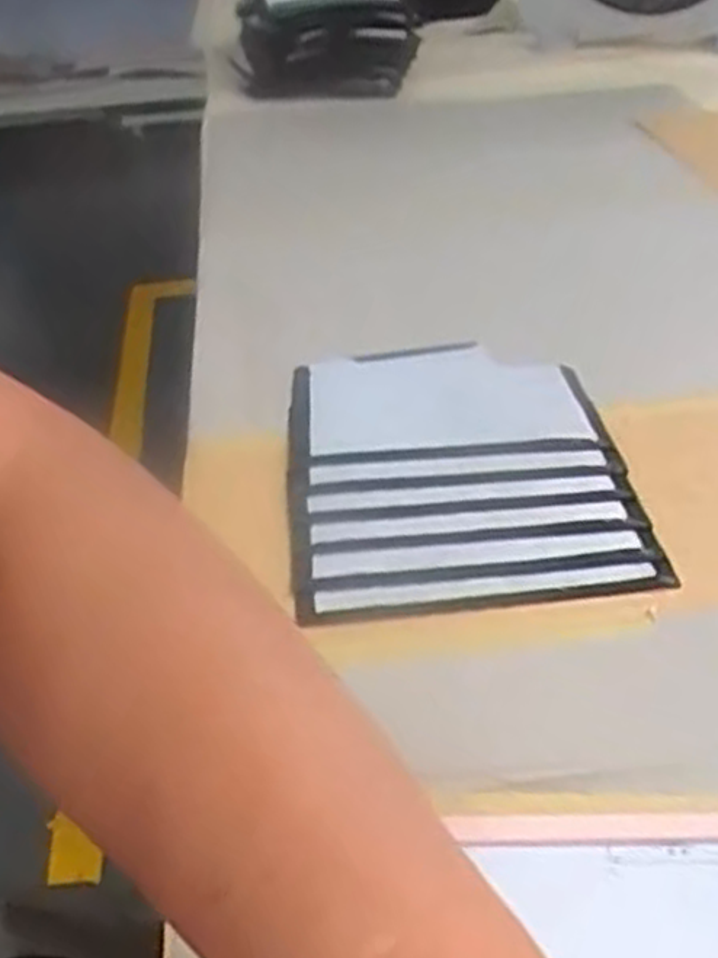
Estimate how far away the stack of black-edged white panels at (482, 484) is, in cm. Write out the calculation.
Endpoints: (289, 567), (675, 569)
Actual span: about 20.7 cm
Span in the image = sqrt((675 - 289)^2 + (569 - 567)^2) = 386 px
Focal length: about 1030 px
Distance = focal length * actual span / span in the image = 1030 * 20.7 / 386 = 55.2 cm
